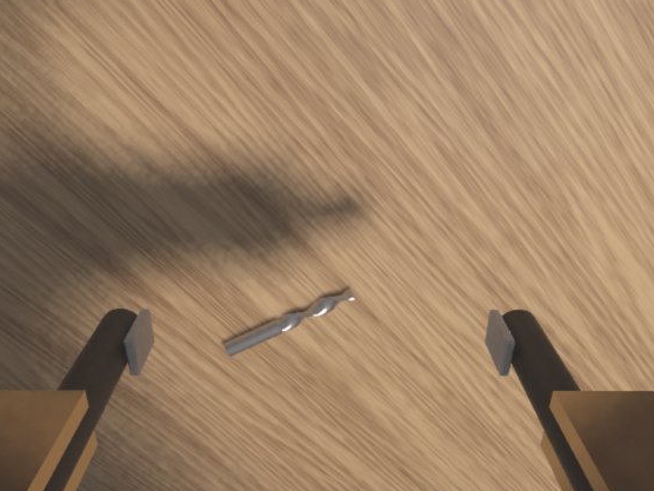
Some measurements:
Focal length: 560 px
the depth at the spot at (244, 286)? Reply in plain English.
It's 10.3 inches away.
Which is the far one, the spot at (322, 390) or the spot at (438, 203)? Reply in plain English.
The spot at (322, 390), it's more distant.
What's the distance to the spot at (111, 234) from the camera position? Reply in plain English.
The depth is 9.9 inches.
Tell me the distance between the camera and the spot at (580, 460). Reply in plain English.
4.1 inches.
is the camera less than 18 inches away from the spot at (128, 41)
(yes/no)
yes
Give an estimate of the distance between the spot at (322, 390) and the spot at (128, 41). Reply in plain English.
The distance is about 7.3 inches.
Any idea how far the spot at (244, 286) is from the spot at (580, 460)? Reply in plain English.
It comes to 7.2 inches.
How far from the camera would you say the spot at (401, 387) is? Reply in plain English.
It's about 11.4 inches away.
